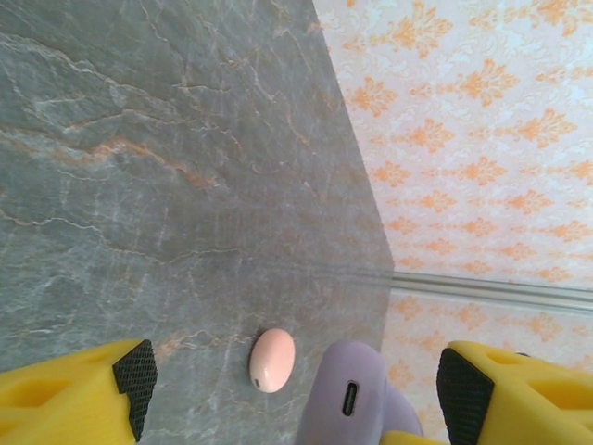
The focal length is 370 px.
what is the distance from camera to point (335, 267) minus the distance to point (140, 114)
Answer in millimetres. Format: JSON
Answer:
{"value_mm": 270}
Please determine how far apart the closed salmon-pink case near (271, 359) and point (335, 267) are. Answer in millimetres. Format: JSON
Answer:
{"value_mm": 193}
closer to camera: the closed salmon-pink case near (271, 359) or point (171, 348)? Format: JSON
Answer:
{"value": "point (171, 348)"}
From where this photo was taken, how far away is point (88, 396)? Answer in millimetres. Format: JSON
Answer:
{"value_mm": 66}
